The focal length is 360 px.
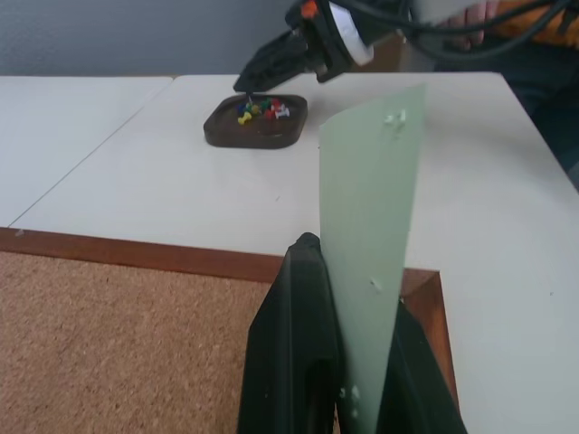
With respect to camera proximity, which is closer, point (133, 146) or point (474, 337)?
point (474, 337)

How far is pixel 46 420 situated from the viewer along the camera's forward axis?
0.490 ft

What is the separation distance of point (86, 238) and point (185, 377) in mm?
120

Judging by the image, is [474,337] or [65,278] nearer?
[474,337]

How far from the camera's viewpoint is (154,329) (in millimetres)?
179

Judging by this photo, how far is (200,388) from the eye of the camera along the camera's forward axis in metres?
0.155

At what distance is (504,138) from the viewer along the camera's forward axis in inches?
12.30

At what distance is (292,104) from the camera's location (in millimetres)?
355

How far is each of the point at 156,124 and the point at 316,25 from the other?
0.222 meters

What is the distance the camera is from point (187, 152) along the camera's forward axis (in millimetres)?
339

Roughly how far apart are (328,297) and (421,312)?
0.380 feet

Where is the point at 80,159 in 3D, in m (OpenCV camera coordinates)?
(-0.205, -0.058, 0.347)

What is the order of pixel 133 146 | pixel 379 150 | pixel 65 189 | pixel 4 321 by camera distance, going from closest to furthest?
pixel 379 150 < pixel 4 321 < pixel 65 189 < pixel 133 146

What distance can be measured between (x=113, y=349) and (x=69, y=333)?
0.029 m

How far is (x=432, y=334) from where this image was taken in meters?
0.156

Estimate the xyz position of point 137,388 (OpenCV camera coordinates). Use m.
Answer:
(-0.068, 0.076, 0.157)

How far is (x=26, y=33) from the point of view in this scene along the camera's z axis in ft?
1.993
